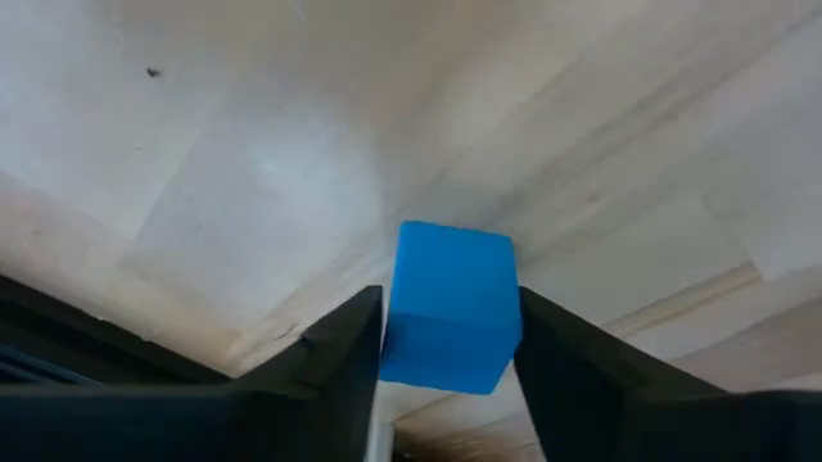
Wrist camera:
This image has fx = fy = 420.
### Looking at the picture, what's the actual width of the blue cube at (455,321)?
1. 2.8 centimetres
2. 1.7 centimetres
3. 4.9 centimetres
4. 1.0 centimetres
1

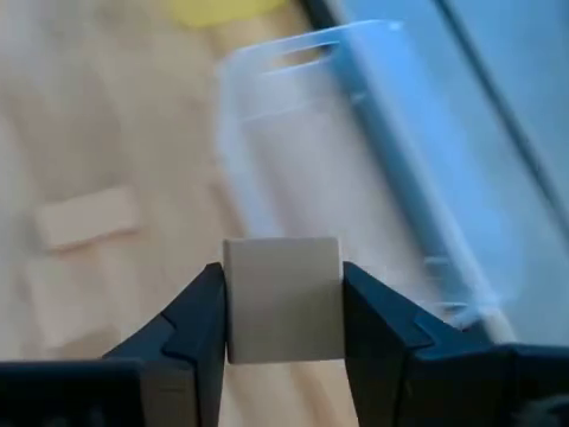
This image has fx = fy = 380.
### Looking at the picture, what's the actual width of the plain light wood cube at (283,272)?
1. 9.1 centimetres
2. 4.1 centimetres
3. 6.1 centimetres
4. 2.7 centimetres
4

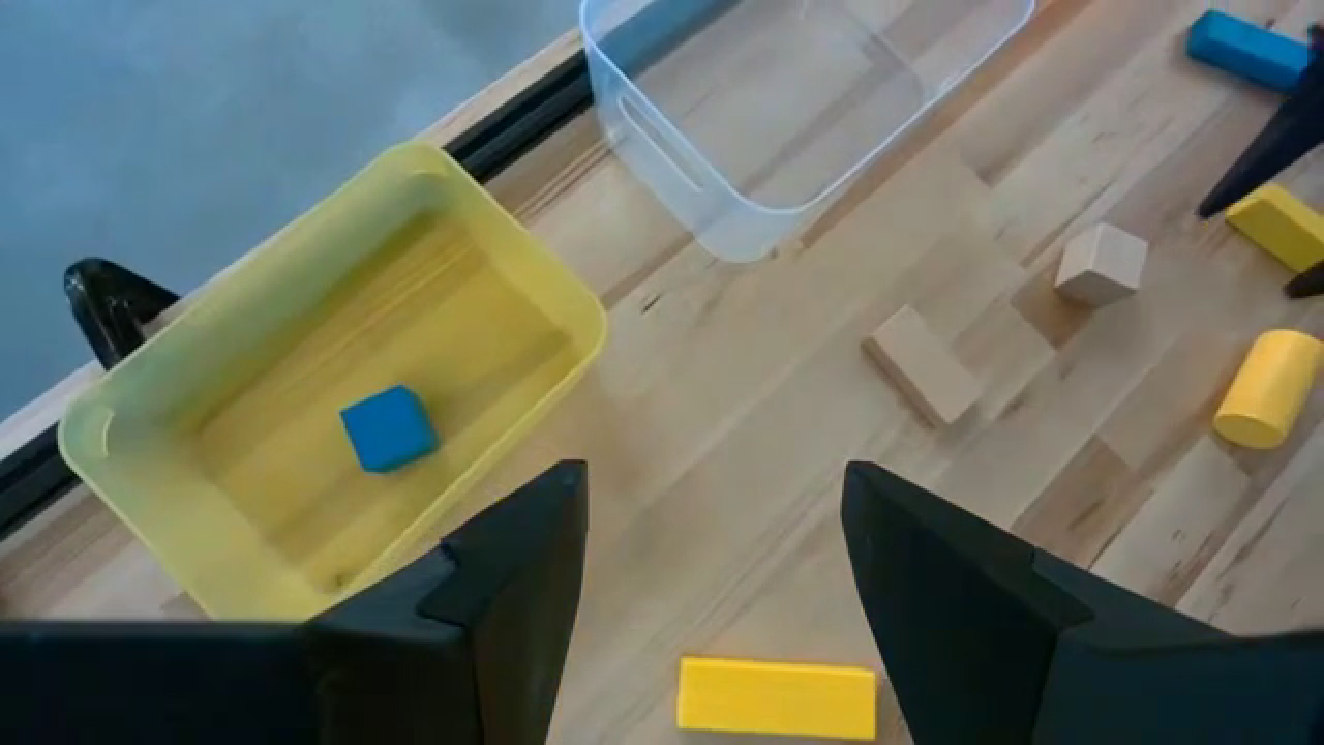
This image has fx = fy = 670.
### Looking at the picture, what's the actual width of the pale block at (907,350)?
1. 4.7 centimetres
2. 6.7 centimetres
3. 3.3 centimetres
3

